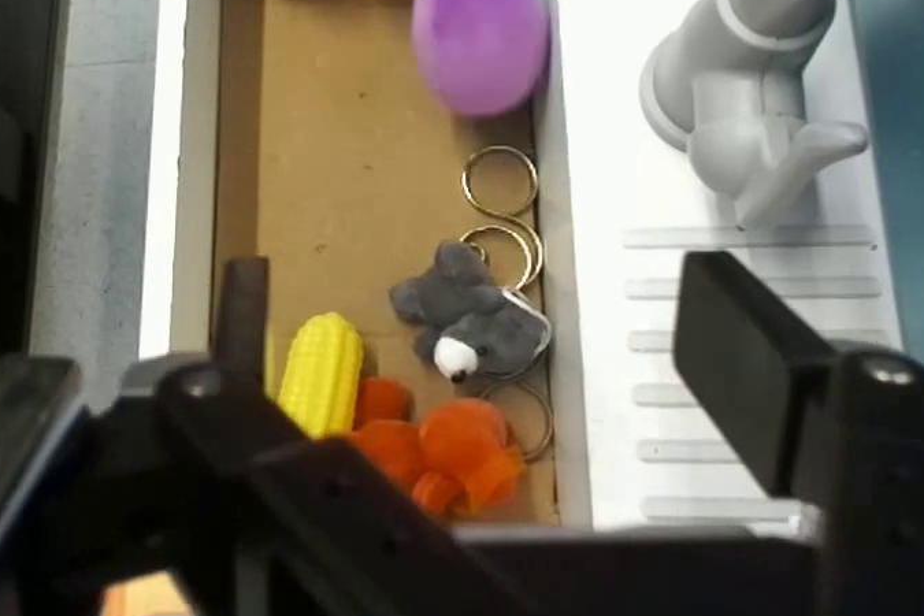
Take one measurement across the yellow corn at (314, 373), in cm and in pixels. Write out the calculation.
Actual size ≈ 3.0 cm
Endpoints: (286, 369), (356, 380)
Size in pixels = √((356 - 286)² + (380 - 369)²) = 71 px
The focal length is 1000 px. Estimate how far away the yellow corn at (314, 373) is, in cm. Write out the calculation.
Distance = focal length · actual size / size in pixels = 1000 · 3.0 / 71 = 42.3 cm
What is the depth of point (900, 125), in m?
0.330
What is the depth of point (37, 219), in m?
1.054
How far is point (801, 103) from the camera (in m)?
0.341
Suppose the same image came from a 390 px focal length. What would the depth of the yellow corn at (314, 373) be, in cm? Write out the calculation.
Distance = focal length · actual size / size in pixels = 390 · 3.0 / 71 = 16.5 cm
